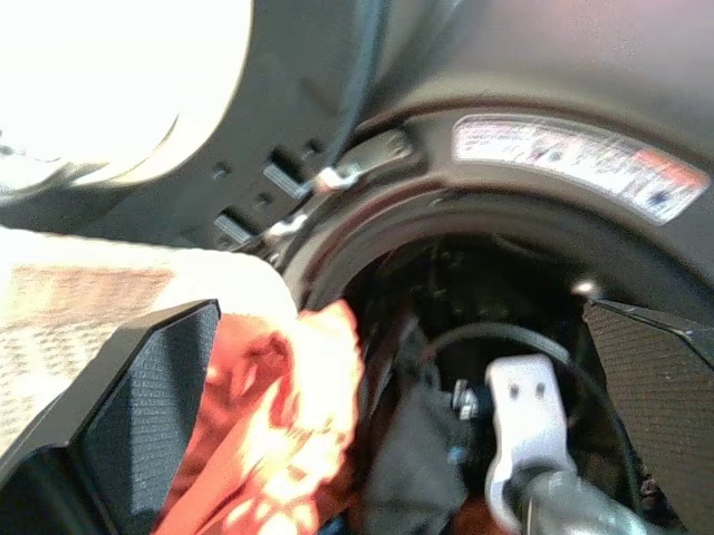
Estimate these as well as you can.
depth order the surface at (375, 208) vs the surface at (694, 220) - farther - The surface at (375, 208).
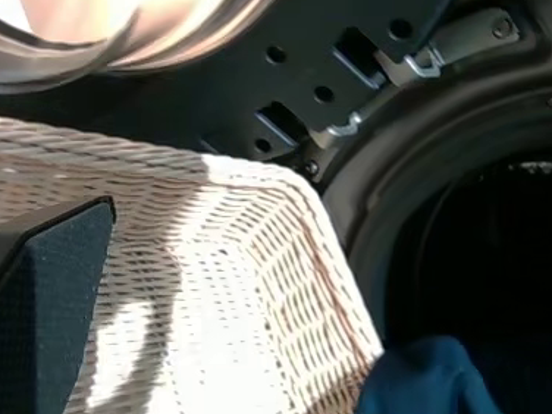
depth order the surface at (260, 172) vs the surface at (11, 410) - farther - The surface at (260, 172).
